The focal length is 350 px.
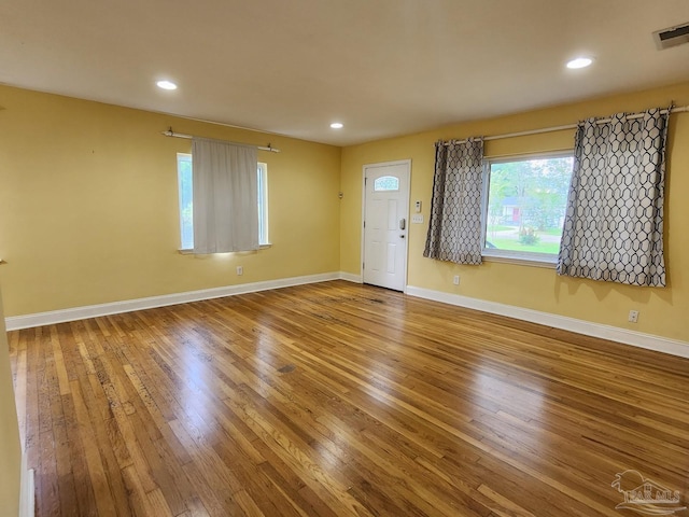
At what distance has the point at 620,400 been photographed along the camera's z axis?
248 cm

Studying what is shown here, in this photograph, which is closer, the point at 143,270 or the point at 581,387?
the point at 581,387

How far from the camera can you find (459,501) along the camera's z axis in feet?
5.21

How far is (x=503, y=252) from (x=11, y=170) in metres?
5.64

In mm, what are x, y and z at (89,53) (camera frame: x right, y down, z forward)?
(-1983, -1597, 2691)

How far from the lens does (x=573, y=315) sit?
154 inches

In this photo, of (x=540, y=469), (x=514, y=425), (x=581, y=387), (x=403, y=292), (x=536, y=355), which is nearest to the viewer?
(x=540, y=469)

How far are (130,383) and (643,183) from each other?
4.82 m

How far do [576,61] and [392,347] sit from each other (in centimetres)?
286

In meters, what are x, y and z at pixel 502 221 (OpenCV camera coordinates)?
(2.06, -0.48, 4.51)

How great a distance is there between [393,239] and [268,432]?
13.5 ft

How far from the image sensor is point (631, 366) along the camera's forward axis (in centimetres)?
303

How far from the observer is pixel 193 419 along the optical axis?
2.18 metres

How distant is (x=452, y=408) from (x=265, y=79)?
3148 mm

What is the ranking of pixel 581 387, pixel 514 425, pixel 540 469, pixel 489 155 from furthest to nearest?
pixel 489 155
pixel 581 387
pixel 514 425
pixel 540 469

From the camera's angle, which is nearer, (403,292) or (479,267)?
(479,267)

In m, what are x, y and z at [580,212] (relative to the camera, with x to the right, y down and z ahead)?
(2.53, -0.49, 3.69)

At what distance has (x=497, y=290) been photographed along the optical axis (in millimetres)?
4527

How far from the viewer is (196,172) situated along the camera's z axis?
4.70m

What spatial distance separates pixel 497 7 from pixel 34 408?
12.6 feet

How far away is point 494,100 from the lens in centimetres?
370

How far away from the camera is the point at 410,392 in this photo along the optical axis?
2533 mm

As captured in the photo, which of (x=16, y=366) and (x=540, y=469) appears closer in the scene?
(x=540, y=469)
